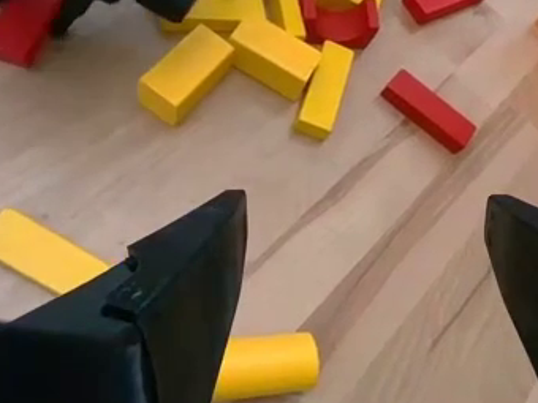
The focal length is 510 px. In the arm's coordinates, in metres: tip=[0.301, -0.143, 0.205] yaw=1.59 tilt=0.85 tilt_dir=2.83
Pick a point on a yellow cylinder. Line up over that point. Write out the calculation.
Yellow cylinder: pixel (269, 362)
Going straight down, the gripper lands at: (206, 315)
Offset right in the image ≈ 0.032 m
Offset up in the image ≈ -0.026 m
Image right, in the arm's axes = (cos(yaw), sin(yaw)) = (cos(1.59), sin(1.59)) = (-0.019, 1.000)
Image up, in the arm's axes = (-sin(yaw), cos(yaw)) = (-1.000, -0.019)
Move = offset right × image right + offset up × image up = 0.032 × (-0.019, 1.000) + (-0.026) × (-1.000, -0.019) = (0.025, 0.032) m
New position = tip + move = (0.301, -0.143) + (0.025, 0.032) = (0.326, -0.111) m
Length of the move = √(0.025² + 0.032²) = 0.041 m
Lined up before the move (within 0.02 m)? 0.041 ≥ 0.02, so no
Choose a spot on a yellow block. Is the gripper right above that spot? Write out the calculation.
Yellow block: pixel (184, 76)
Going straight down, the gripper lands at: (206, 315)
Offset right in the image ≈ -0.030 m
Offset up in the image ≈ 0.140 m
Image right, in the arm's axes = (cos(yaw), sin(yaw)) = (cos(1.59), sin(1.59)) = (-0.019, 1.000)
Image up, in the arm's axes = (-sin(yaw), cos(yaw)) = (-1.000, -0.019)
Move = offset right × image right + offset up × image up = -0.030 × (-0.019, 1.000) + 0.140 × (-1.000, -0.019) = (-0.139, -0.033) m
New position = tip + move = (0.301, -0.143) + (-0.139, -0.033) = (0.162, -0.176) m
Length of the move = √((-0.139)² + (-0.033)²) = 0.143 m
Lined up (within 0.02 m)? 0.143 ≥ 0.02, so no
